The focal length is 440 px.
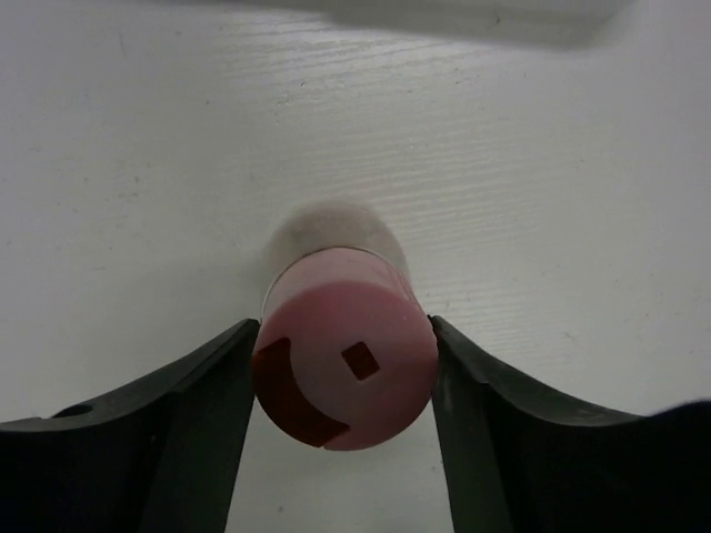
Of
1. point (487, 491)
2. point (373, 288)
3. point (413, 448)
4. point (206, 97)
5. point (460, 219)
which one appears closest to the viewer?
point (487, 491)

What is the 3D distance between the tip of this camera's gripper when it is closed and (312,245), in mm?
68

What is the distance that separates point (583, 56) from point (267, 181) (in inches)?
6.15

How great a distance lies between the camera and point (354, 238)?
0.685 ft

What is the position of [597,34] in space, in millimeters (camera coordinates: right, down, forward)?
(109, -107, 198)

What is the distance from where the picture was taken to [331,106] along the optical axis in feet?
0.635

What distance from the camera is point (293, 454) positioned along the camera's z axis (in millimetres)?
236

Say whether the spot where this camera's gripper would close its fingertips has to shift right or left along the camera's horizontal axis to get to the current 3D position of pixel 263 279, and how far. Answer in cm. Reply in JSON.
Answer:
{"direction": "left", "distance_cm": 4.0}

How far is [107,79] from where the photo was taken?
183 millimetres

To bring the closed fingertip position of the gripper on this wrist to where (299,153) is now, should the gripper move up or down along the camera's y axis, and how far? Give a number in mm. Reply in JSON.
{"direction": "up", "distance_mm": 71}

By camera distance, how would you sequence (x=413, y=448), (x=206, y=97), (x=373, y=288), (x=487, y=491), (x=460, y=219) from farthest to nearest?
1. (x=413, y=448)
2. (x=460, y=219)
3. (x=206, y=97)
4. (x=373, y=288)
5. (x=487, y=491)

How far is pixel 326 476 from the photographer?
0.241 metres

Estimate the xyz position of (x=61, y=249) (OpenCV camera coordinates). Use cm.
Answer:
(-13.5, -0.9, 19.8)

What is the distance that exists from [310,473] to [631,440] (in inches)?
8.90

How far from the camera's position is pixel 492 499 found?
74 mm

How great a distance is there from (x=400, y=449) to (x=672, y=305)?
16.7cm

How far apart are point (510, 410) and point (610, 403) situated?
0.218m

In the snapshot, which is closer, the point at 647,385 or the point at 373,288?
the point at 373,288

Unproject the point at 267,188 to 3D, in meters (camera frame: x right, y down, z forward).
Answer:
(-0.041, -0.037, 0.200)

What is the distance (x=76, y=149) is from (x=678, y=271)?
0.300 meters

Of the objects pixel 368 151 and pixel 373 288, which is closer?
pixel 373 288

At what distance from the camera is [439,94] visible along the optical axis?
0.197m

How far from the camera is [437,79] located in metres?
0.195

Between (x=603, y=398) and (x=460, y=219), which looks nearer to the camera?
(x=460, y=219)

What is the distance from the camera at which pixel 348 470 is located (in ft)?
0.792

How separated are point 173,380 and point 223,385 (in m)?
0.019

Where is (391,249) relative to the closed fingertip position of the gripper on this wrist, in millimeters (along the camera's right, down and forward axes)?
(22, -29, 63)
